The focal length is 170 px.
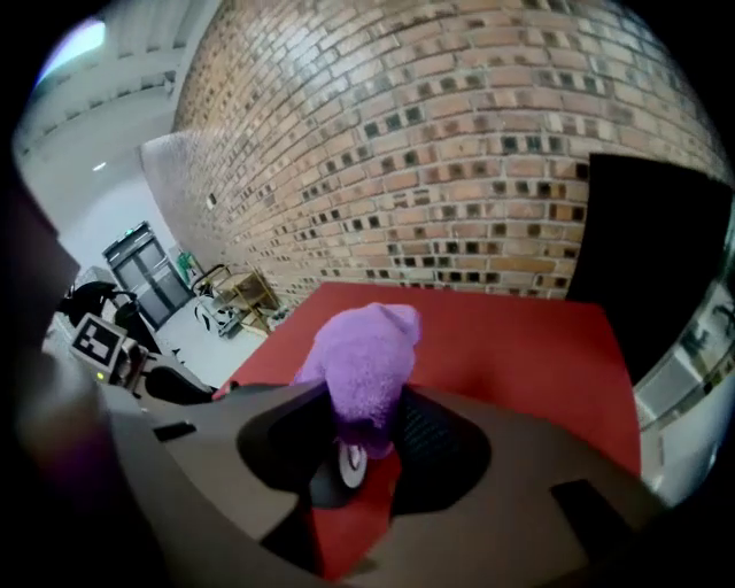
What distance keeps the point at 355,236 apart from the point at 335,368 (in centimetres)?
70.4

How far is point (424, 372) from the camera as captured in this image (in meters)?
0.261

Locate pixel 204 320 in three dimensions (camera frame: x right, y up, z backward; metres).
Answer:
(-1.872, -0.351, -1.574)

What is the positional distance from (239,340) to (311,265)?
5.196 ft

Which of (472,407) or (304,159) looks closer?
(472,407)

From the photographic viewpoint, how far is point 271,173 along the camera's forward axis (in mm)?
706

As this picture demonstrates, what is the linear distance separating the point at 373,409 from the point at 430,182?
586 mm

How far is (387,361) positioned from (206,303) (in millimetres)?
2459

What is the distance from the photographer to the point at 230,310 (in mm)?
1841

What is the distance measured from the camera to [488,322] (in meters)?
0.294

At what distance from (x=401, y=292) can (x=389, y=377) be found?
1.252 feet

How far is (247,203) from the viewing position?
0.938 metres

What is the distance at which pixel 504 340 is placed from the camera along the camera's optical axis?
0.252 meters

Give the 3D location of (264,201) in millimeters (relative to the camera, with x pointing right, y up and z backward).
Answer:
(-584, 520, -855)

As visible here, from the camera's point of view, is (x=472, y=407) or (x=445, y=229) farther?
(x=445, y=229)

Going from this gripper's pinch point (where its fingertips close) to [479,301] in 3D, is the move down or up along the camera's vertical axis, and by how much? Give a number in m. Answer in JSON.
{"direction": "up", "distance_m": 0.030}

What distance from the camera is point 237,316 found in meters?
1.830

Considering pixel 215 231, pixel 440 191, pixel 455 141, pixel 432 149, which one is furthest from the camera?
pixel 215 231

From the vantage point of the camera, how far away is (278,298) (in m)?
1.615

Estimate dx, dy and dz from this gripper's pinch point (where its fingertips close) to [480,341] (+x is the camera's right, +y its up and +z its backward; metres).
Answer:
(0.213, -0.038, -0.162)

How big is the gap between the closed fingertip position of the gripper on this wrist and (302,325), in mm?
386

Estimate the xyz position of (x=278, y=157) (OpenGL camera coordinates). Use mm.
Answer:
(-399, 613, -629)

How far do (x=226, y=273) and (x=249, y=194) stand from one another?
4.592 ft

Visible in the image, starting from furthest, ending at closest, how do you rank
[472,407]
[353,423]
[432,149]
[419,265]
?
[419,265] > [432,149] > [353,423] > [472,407]

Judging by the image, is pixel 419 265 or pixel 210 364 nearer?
pixel 419 265

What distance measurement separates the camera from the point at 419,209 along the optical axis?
1.751 ft

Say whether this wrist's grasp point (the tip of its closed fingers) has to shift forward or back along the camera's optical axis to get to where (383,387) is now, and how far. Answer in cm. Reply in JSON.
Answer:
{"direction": "back", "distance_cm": 2.6}
